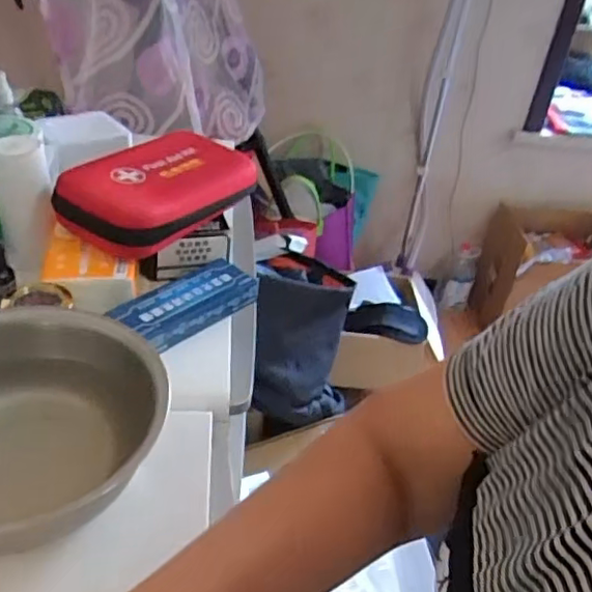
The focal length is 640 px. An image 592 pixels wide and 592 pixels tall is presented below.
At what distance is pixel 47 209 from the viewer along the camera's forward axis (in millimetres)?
673

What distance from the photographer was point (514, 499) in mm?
295

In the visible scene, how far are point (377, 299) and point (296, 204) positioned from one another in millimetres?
352

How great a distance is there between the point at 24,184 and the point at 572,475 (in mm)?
578

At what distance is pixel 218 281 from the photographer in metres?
0.654

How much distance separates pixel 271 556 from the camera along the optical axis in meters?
0.356

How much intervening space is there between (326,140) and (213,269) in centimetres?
140.5

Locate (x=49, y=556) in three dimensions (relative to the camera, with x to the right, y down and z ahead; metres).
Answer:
(-0.176, 0.186, 0.443)

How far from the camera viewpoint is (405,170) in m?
2.103

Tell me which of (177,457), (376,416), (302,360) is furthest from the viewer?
(302,360)

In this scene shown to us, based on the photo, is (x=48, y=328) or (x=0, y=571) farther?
(x=48, y=328)

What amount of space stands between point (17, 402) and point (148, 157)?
29.6 cm

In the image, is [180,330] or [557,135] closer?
[180,330]

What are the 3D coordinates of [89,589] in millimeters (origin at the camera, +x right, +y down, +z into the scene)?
(-149, 213, 449)

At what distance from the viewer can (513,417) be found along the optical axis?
1.075ft

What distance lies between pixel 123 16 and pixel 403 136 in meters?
1.338

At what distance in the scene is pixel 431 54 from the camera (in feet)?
6.139

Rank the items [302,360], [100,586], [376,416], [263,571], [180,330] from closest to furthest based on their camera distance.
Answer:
[263,571], [376,416], [100,586], [180,330], [302,360]

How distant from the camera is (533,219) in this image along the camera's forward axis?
215.5cm

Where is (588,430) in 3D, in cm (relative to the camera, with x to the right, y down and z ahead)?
(12.3, 5.7, 26.8)

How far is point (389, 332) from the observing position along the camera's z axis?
162.5cm

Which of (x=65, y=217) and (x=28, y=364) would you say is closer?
(x=28, y=364)

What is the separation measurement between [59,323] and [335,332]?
0.904 m
